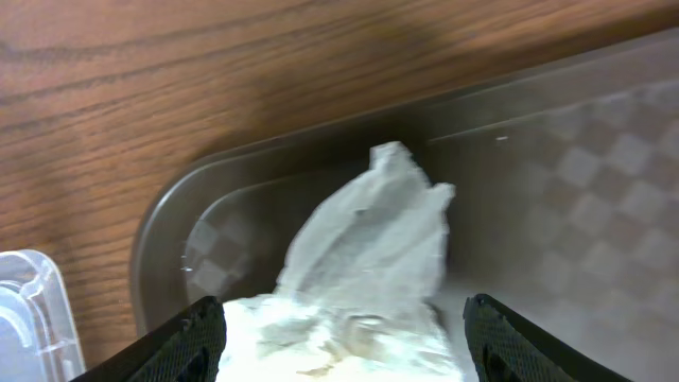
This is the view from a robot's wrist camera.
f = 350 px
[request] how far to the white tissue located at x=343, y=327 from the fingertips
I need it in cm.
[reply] Distance is 1.9 cm.
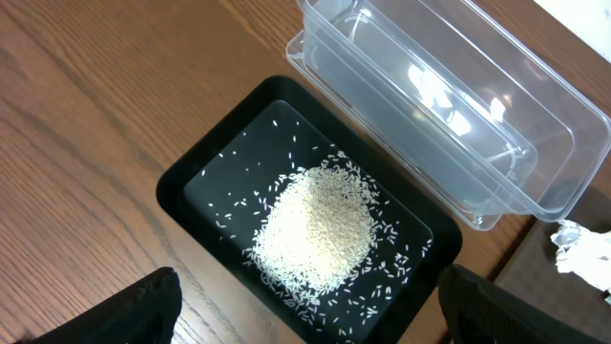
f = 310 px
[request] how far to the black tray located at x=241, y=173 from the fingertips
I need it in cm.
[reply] Distance is 25.9 cm.
